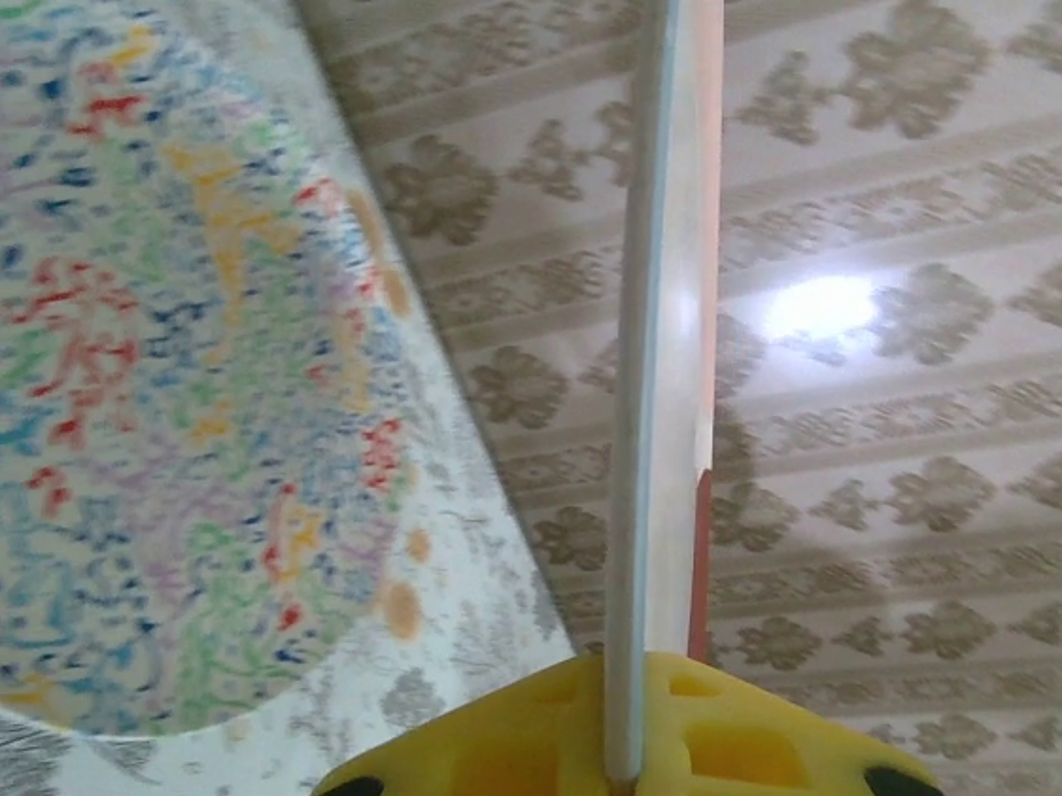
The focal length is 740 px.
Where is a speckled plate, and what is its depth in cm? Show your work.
Position in the image: (201, 399)
Opposite edges: (200, 48), (200, 725)
Size in pixels = 725 - 48 = 677 px
True size ≈ 25.4 cm
Distance from the camera = focal length * true size / size in pixels = 740 * 25.4 / 677 = 27.8 cm
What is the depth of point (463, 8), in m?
0.390
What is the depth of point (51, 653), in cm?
20.4
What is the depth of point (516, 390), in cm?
51.9
